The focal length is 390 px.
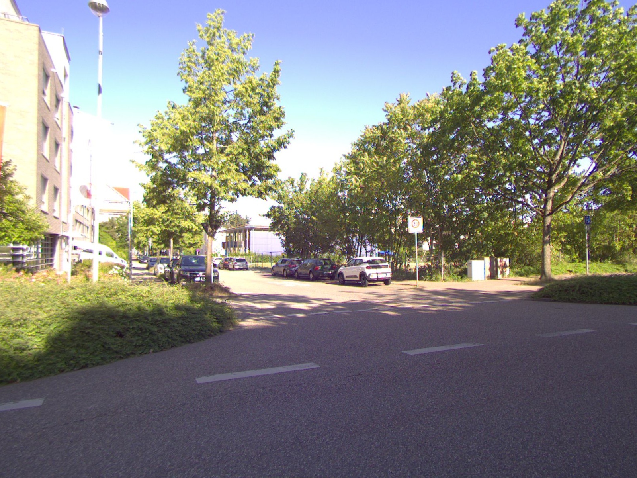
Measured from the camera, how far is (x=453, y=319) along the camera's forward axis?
347 inches

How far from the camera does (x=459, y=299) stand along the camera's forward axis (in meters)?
12.8

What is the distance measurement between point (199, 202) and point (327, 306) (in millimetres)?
8010

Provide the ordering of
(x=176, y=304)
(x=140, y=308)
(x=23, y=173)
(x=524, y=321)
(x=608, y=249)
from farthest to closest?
(x=608, y=249) > (x=23, y=173) > (x=524, y=321) > (x=176, y=304) > (x=140, y=308)

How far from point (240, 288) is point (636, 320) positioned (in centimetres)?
1380

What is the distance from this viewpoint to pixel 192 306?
773cm

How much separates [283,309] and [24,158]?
55.0 feet

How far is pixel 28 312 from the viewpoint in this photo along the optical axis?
564 centimetres

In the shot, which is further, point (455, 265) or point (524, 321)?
point (455, 265)

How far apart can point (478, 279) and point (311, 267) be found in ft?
35.0

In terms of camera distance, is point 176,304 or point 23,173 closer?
point 176,304

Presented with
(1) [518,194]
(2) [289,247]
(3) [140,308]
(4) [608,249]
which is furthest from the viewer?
(2) [289,247]

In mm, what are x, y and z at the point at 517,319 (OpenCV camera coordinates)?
(4371, 1701, 8745)

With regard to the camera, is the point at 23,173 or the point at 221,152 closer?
the point at 221,152

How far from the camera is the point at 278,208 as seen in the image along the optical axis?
38.6 m

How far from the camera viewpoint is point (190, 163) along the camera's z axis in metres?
15.6

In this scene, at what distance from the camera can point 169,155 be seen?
51.2ft

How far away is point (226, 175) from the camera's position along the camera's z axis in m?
13.5

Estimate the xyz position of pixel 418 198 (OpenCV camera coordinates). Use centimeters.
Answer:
(514, -199, 2047)

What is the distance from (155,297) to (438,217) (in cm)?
1631

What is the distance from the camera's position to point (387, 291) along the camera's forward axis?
15490 mm

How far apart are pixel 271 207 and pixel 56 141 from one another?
18202 mm

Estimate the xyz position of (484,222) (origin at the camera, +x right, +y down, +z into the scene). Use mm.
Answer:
(10030, -932, 24064)
